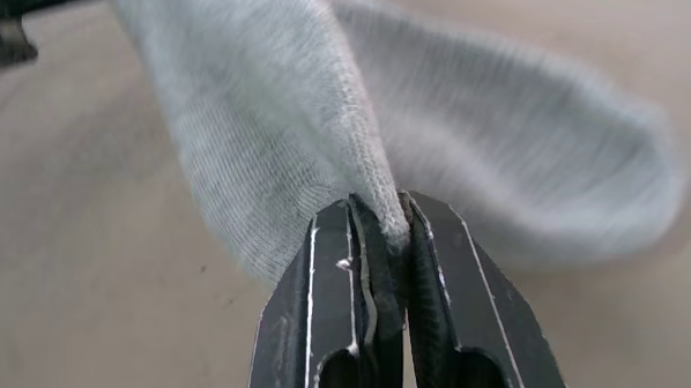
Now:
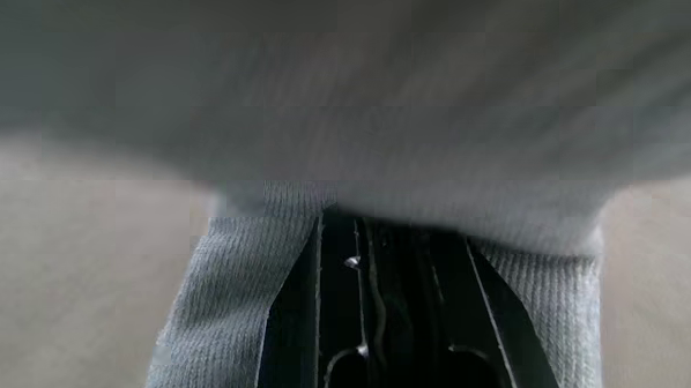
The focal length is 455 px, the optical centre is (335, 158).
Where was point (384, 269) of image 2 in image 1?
on the gripper
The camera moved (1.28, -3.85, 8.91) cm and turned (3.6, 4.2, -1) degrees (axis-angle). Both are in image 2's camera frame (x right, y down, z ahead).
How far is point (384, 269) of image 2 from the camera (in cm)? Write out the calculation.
Match in image 1: it moves with the camera, so can't triangulate
Depth ≈ 6.7 cm
